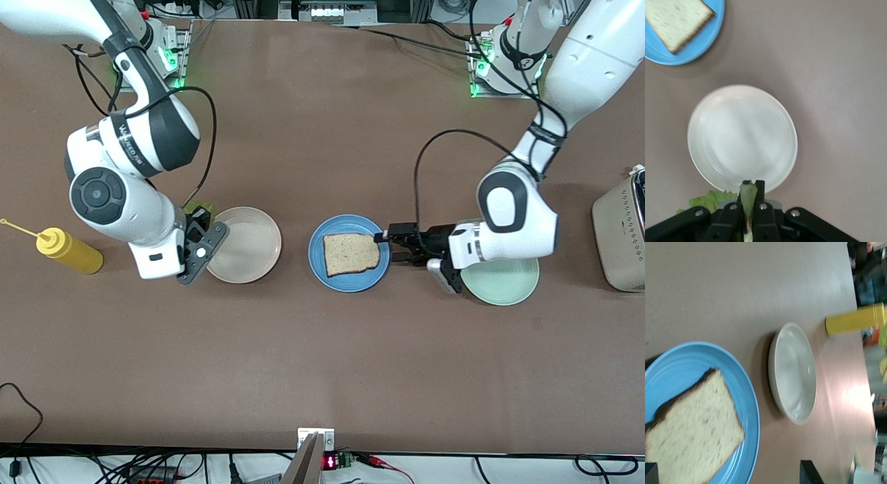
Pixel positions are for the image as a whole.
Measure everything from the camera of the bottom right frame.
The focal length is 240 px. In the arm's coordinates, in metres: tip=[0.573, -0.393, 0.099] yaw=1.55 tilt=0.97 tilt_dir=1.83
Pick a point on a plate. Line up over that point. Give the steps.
Plate: at (670, 374)
Going straight down, the gripper lands at: (650, 453)
Error right in the picture ≈ 0.024 m
Error up in the picture ≈ 0.078 m
Picture right, in the arm's axes = (cos(yaw), sin(yaw)) = (cos(1.55), sin(1.55)) = (0.021, 1.000)
Picture up, in the arm's axes = (-sin(yaw), cos(yaw)) = (-1.000, 0.021)
Move = error right · picture right + error up · picture up = 0.024 · (0.021, 1.000) + 0.078 · (-1.000, 0.021) = (-0.077, 0.026) m
Target = tip + move = (0.573, -0.393) + (-0.077, 0.026) = (0.496, -0.367) m
Distance to move = √((-0.077)² + 0.026²) = 0.081 m
Lined up before moving (within 0.02 m)? 0.081 ≥ 0.02, so no
